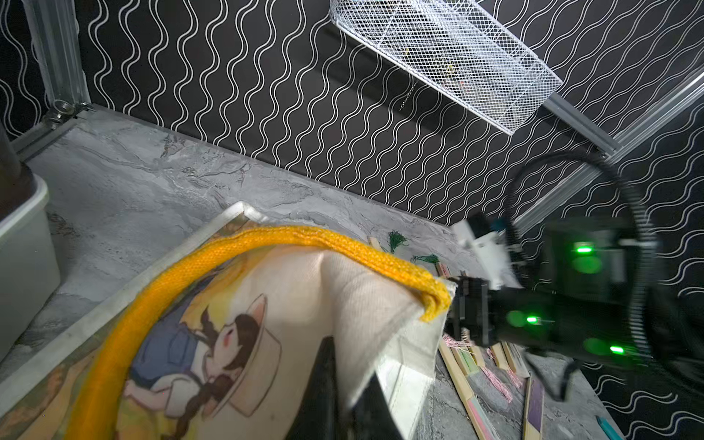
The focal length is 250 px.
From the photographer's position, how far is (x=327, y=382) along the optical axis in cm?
6.8

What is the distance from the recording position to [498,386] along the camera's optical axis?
0.44 meters

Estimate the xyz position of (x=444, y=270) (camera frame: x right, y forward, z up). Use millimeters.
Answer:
(233, 588, -137)

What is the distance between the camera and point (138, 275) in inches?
11.72

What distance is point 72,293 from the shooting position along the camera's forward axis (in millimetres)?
259

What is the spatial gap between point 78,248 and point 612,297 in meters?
0.55

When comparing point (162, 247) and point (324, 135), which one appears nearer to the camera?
point (162, 247)

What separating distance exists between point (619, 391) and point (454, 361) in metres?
0.43

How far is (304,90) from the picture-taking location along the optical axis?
49.1cm

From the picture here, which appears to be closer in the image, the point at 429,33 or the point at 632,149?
the point at 429,33

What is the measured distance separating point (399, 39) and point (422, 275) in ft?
1.15

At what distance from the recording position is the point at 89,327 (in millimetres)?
248

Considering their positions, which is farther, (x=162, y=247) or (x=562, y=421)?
(x=562, y=421)

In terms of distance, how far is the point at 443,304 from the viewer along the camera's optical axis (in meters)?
0.10

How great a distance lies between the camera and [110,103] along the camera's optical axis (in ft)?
1.51

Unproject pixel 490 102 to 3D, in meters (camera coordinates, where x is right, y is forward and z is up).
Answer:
(0.241, 0.414, 0.169)

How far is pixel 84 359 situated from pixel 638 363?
491mm

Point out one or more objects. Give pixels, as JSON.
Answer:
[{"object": "tote bag", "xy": [290, 304]}]
